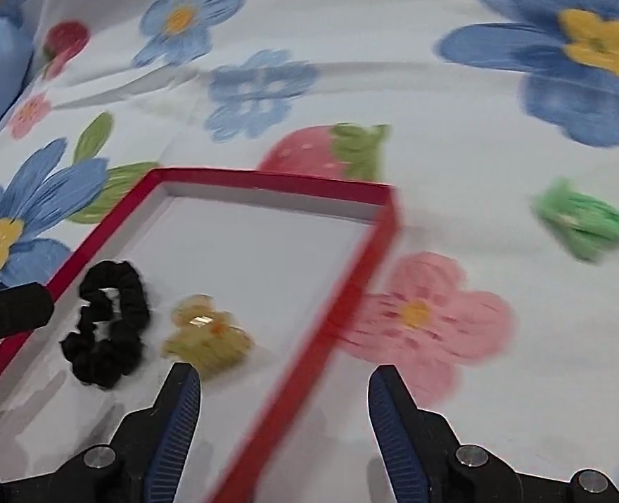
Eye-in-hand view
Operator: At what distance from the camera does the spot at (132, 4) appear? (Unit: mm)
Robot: About 461 mm.
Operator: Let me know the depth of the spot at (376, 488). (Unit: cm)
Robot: About 15.8 cm.
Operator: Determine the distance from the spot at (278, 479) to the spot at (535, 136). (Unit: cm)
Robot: About 24.8 cm.
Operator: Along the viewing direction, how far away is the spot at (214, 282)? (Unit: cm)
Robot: About 26.3 cm.
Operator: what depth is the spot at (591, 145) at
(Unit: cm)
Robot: About 22.9 cm.
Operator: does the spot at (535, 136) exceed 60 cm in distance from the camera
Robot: No.
